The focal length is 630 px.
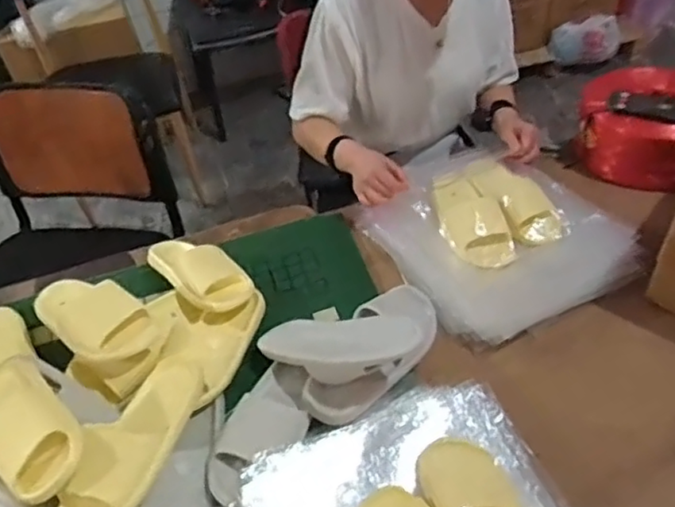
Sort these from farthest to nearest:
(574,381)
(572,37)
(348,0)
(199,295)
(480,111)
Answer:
(572,37)
(480,111)
(348,0)
(199,295)
(574,381)

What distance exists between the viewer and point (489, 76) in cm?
126.6

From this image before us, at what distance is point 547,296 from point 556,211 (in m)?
0.148

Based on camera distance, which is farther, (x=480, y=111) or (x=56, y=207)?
(x=56, y=207)

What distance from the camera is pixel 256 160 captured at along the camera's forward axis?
7.386ft

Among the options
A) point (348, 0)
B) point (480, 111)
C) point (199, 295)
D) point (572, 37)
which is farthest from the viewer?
point (572, 37)

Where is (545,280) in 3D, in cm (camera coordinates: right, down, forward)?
(33.5, 4.3, 98.1)

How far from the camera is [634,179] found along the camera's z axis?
3.898 feet

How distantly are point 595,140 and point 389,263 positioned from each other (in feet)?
1.594

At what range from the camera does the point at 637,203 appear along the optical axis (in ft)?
3.691

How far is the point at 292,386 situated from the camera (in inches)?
34.33

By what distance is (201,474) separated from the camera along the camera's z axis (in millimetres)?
788

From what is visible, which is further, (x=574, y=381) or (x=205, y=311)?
(x=205, y=311)

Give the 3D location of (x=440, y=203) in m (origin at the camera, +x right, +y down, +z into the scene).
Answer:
(0.177, -0.085, 1.068)

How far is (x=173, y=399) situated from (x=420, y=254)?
45.0 centimetres

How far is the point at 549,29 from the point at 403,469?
1993 millimetres

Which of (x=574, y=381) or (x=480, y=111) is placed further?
(x=480, y=111)

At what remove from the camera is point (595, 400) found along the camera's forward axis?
833 millimetres

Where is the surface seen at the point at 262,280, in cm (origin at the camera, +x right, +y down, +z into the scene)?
(-12.2, 4.4, 103.9)

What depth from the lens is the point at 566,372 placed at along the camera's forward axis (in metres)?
0.859

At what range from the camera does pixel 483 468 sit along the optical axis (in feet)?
2.447

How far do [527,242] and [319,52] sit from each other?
51.6cm

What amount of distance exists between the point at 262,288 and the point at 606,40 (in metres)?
1.674
